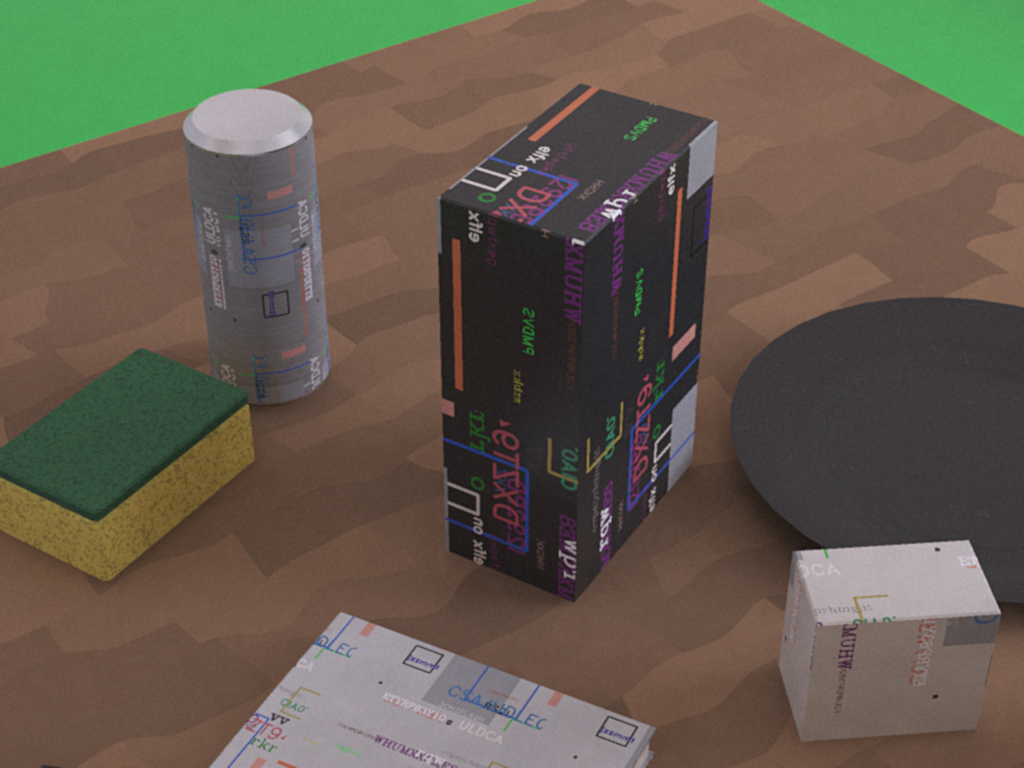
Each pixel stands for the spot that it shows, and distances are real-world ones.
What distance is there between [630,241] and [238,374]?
229 mm

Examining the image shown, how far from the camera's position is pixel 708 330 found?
86.8 cm

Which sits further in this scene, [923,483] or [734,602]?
[923,483]

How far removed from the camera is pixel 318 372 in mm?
821

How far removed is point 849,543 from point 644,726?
130 millimetres

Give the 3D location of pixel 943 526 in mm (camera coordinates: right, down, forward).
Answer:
(176, 58, 749)

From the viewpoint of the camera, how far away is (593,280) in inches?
25.02

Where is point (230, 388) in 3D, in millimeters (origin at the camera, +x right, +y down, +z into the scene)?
(-117, 2, 768)

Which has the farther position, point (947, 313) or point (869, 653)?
point (947, 313)

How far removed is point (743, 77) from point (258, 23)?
77.46 inches

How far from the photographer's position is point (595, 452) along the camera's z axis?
687 mm

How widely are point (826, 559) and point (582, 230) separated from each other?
0.146 m

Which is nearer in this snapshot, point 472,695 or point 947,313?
point 472,695

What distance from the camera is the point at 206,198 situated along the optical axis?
2.490ft

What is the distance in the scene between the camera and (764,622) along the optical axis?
71.0 centimetres

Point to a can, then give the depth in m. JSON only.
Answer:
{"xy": [259, 243], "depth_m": 0.765}

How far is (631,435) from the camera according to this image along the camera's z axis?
2.343ft

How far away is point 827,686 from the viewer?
644 millimetres

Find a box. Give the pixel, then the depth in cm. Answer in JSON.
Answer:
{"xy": [887, 640], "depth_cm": 63.3}
